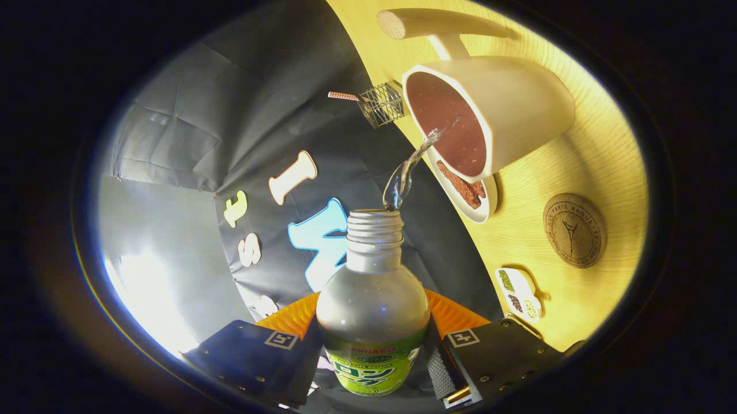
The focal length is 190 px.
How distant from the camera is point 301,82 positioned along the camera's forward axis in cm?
57.4

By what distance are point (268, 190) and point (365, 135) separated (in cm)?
56.1

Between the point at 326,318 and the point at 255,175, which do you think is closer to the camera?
the point at 326,318

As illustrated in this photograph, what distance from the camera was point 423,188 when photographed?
59.7 centimetres

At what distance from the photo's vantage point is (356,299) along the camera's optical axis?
8.1 centimetres

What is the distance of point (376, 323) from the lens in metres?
0.075

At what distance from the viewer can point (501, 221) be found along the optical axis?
24.2 cm

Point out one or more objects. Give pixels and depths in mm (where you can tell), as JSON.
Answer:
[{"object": "small white dish", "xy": [469, 198], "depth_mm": 278}, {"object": "small white tray", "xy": [519, 293], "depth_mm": 209}, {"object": "wooden table", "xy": [599, 161]}, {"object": "white cup", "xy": [506, 109]}, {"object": "clear bottle", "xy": [372, 305]}, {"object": "wooden peg stand", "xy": [437, 26]}]

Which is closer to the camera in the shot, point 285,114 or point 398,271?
point 398,271

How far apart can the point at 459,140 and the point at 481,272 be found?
0.566 meters

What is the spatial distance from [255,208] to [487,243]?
39.97 inches

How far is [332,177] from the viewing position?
28.00 inches

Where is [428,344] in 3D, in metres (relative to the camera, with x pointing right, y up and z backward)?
(0.029, -0.080, -0.075)

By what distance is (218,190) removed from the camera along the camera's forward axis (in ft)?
3.473

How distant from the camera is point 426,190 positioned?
0.593 metres

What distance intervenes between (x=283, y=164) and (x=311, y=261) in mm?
547

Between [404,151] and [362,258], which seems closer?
[362,258]

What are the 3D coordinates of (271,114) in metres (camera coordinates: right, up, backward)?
(-0.497, 0.555, -0.695)
